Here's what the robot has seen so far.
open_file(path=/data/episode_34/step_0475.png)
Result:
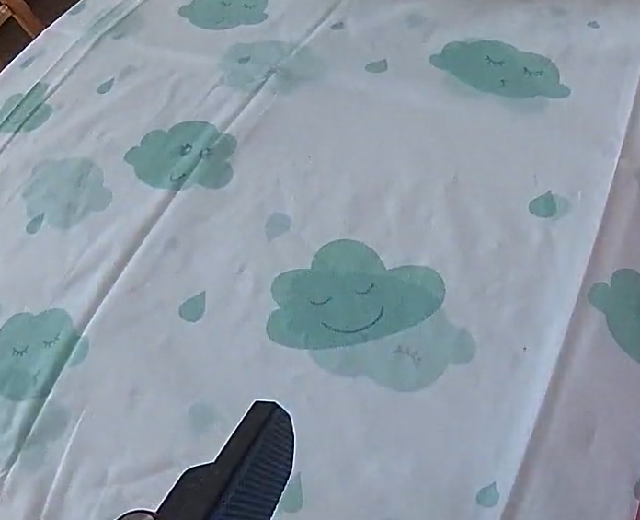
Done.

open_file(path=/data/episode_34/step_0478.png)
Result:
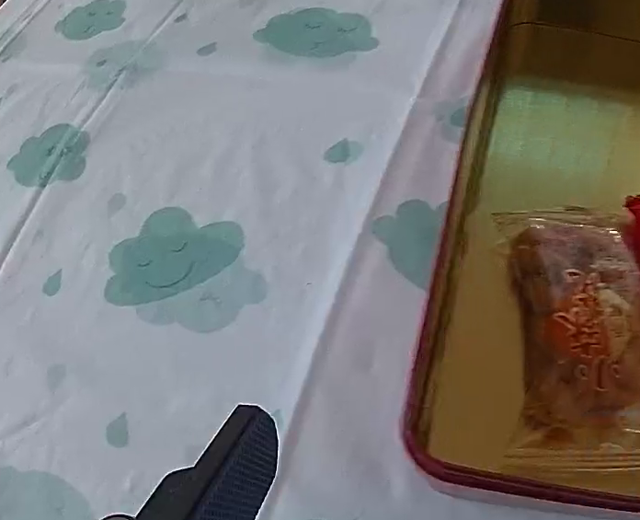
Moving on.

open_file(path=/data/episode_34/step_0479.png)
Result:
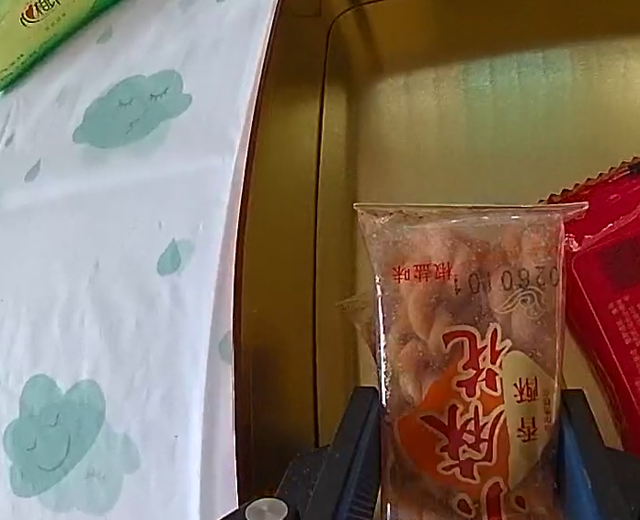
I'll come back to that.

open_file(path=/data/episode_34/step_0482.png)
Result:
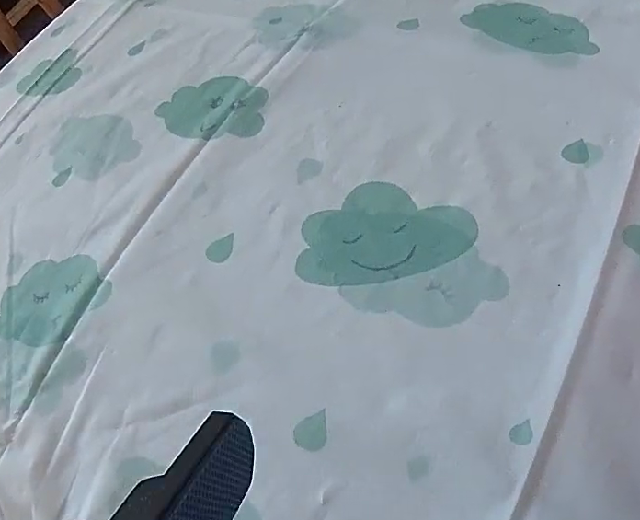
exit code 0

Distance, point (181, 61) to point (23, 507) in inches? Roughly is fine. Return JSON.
{"answer_in": 9}
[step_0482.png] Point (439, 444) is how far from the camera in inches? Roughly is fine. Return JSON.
{"answer_in": 6}
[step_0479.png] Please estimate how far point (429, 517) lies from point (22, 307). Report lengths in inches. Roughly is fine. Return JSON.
{"answer_in": 8}
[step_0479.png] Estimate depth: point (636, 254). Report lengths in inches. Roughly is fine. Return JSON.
{"answer_in": 5}
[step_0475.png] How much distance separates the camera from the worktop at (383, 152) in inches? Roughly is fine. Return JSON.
{"answer_in": 10}
